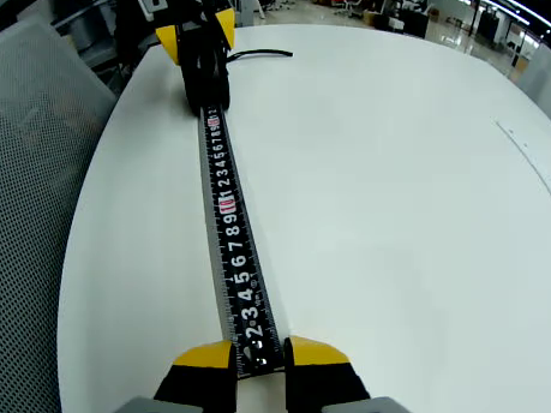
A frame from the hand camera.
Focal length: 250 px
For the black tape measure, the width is 2.8 centimetres.
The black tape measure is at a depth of 13.3 centimetres.
